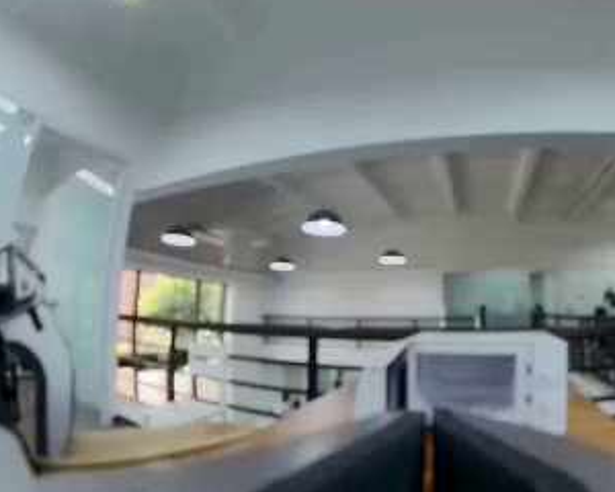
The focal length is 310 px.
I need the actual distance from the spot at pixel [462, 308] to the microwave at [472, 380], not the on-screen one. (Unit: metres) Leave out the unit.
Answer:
5.29
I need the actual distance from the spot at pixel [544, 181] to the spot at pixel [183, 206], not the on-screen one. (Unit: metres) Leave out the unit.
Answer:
6.30
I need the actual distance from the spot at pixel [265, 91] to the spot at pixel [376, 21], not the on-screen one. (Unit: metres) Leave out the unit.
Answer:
1.05
